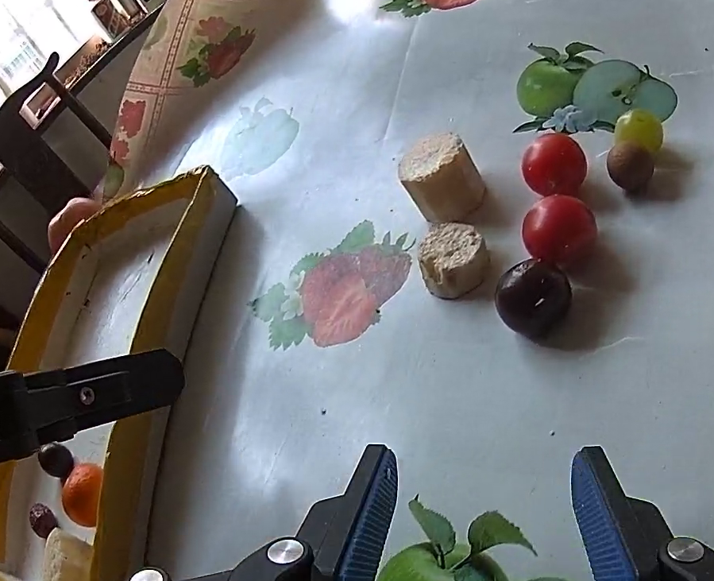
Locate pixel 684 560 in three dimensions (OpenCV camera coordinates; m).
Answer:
(0.051, 0.044, 0.057)

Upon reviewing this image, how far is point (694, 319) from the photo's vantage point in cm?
14.1

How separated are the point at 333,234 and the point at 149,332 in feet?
0.375

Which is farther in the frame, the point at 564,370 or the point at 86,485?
the point at 86,485

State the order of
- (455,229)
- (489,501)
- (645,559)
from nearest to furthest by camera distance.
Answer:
(645,559), (489,501), (455,229)

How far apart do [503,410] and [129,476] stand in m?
0.182

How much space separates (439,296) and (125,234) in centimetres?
30.4

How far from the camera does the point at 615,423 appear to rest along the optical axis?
0.137m

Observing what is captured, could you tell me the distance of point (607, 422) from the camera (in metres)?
0.138

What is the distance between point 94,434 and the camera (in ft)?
0.933

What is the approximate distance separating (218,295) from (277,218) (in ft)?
0.197

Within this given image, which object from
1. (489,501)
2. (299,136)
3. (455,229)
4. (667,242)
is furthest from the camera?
(299,136)

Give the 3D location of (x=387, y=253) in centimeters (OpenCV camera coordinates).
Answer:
(1.5, -1.8, 24.0)

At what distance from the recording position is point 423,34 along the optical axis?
1.057 feet

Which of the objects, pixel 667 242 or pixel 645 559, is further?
pixel 667 242

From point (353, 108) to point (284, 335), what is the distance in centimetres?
17.1

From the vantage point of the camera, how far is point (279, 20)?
0.448m

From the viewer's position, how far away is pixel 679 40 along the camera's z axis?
0.221m

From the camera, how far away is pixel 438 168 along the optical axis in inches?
8.46

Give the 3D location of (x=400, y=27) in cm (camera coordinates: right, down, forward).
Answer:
(2.3, -20.3, 34.0)

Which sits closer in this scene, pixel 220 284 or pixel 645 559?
pixel 645 559

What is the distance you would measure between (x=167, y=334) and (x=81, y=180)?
3.758 feet

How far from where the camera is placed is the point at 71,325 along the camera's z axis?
1.246 ft
